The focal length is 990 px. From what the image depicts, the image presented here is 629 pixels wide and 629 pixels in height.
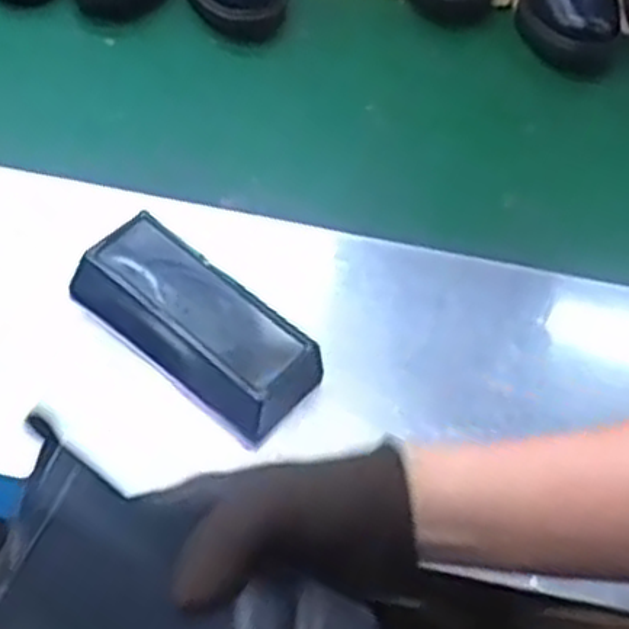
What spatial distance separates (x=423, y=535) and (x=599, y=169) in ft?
1.686

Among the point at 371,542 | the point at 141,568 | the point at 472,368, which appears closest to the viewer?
the point at 141,568

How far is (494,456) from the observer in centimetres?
45.4

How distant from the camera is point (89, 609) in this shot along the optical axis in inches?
14.70

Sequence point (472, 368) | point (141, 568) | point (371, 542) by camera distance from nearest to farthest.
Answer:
point (141, 568)
point (371, 542)
point (472, 368)

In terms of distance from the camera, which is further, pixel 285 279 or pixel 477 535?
pixel 285 279

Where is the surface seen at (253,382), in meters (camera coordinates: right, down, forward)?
(-0.036, 0.039, 0.574)

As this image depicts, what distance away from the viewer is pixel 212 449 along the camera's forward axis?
27.31 inches

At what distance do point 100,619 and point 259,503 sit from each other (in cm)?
8.0

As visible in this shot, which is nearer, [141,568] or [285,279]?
[141,568]

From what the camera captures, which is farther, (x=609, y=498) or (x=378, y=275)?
(x=378, y=275)

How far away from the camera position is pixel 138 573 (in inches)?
15.45

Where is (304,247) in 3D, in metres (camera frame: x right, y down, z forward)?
(-0.007, -0.045, 0.668)

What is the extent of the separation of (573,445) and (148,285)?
259 millimetres

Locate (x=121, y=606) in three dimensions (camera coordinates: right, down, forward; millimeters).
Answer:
(-74, 110, 380)

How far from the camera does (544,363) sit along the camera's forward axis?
0.647 meters

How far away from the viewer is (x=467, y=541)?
0.454 meters

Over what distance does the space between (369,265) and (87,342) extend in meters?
0.209

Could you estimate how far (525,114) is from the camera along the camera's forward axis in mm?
860

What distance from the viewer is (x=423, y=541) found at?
17.79 inches

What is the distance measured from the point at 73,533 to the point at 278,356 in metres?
0.205

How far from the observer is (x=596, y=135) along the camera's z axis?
0.863 meters

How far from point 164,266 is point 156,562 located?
237 millimetres
